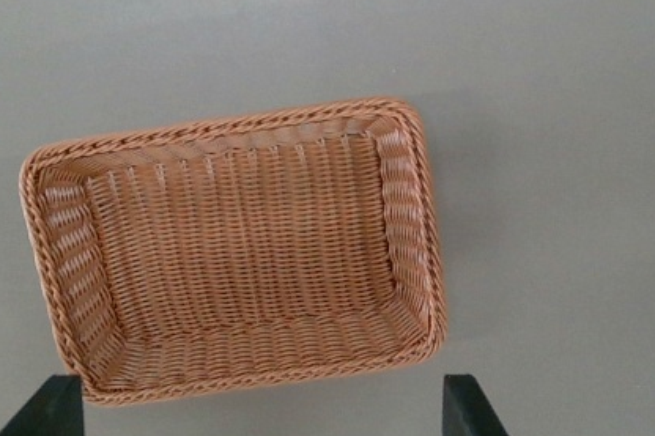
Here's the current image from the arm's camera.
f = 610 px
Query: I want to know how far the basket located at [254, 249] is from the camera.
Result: The basket located at [254, 249] sits 57.9 cm from the camera.
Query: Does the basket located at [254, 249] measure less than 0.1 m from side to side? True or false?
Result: false
